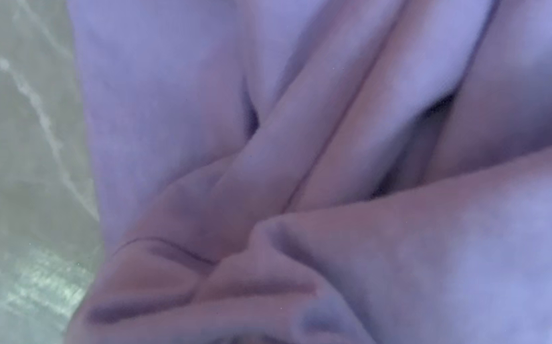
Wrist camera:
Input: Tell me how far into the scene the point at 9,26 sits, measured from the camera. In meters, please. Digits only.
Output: 0.134
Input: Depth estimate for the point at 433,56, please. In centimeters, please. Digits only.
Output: 8.8
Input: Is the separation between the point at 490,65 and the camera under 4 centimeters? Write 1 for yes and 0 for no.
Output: 0
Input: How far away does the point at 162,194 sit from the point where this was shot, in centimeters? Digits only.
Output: 11.4
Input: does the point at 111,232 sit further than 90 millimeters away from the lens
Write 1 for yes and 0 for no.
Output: 1
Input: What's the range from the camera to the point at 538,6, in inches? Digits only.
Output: 3.4
